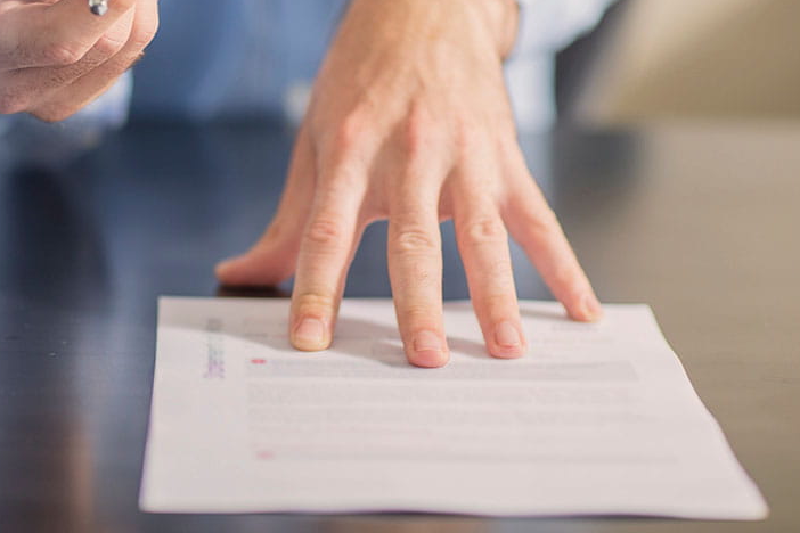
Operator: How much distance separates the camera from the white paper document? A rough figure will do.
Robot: Around 667 millimetres
